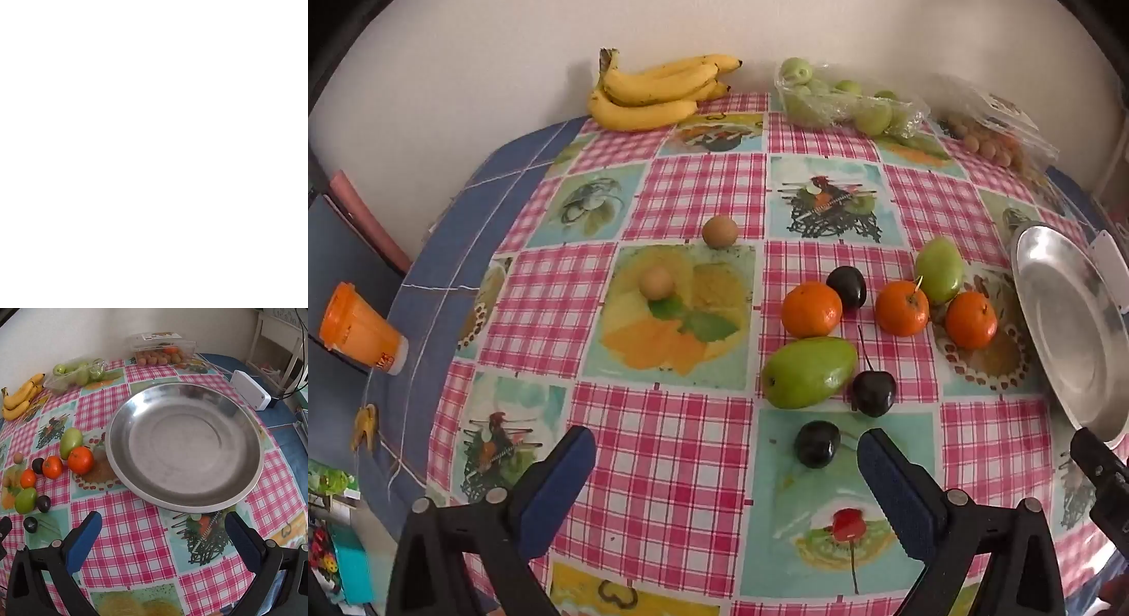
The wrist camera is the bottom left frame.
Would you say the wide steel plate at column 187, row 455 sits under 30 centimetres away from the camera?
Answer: Yes
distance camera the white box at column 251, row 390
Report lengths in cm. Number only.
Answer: 24.7
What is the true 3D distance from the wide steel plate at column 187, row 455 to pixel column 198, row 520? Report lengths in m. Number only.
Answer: 0.095
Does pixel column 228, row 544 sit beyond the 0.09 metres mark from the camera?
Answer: Yes
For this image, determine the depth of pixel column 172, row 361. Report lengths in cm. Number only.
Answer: 34.7
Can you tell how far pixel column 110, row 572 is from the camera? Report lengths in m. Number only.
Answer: 0.135
